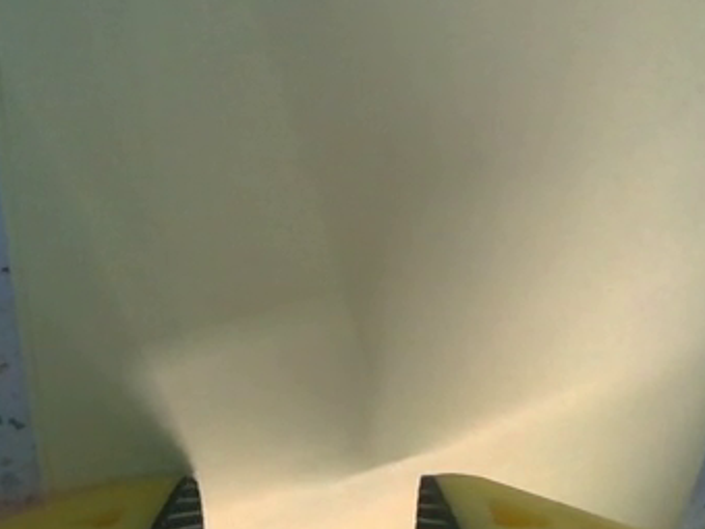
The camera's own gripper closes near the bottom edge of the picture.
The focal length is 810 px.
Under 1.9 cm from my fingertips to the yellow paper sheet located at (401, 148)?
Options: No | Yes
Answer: No
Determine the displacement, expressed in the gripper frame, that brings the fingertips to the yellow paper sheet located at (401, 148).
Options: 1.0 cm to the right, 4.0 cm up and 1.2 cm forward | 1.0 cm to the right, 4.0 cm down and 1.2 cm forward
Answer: 1.0 cm to the right, 4.0 cm up and 1.2 cm forward
